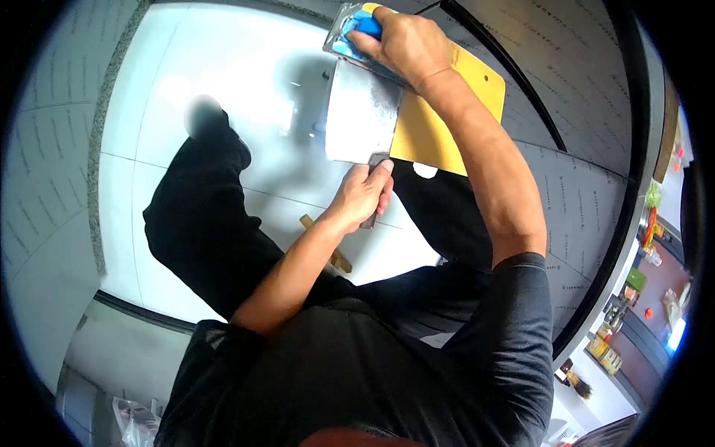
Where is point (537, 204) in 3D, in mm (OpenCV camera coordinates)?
(213, -17, 198)

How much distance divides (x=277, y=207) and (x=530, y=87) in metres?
0.871

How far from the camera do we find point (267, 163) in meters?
0.694

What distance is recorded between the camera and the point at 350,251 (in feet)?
3.290

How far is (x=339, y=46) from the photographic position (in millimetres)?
253

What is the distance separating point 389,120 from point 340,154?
0.313 ft

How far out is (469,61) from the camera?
32.7 centimetres

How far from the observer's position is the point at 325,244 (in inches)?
12.84

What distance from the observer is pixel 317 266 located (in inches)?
13.30

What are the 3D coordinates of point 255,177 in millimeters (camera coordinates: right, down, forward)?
(-315, -138, 702)

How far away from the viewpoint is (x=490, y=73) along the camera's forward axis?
0.349 metres

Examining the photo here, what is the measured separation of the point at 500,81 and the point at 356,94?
35.8cm

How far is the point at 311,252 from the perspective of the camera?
1.057 feet

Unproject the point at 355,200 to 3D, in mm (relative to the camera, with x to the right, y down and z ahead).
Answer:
(6, -26, 312)

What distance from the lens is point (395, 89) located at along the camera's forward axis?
31.0 centimetres
